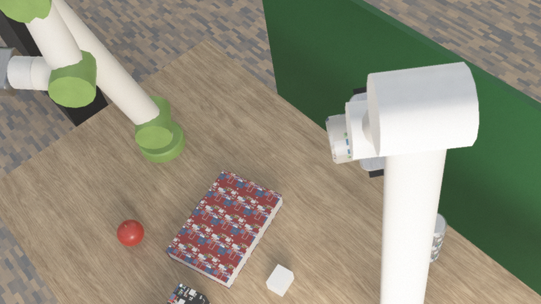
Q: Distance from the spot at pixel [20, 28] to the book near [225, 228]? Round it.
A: approx. 120 cm
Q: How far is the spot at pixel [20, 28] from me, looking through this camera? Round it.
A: approx. 194 cm
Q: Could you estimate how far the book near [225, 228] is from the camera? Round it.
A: approx. 123 cm
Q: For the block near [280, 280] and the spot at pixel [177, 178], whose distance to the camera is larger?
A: the spot at pixel [177, 178]
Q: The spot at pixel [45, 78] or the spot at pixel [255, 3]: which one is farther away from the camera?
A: the spot at pixel [255, 3]
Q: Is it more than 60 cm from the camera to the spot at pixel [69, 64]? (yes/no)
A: yes
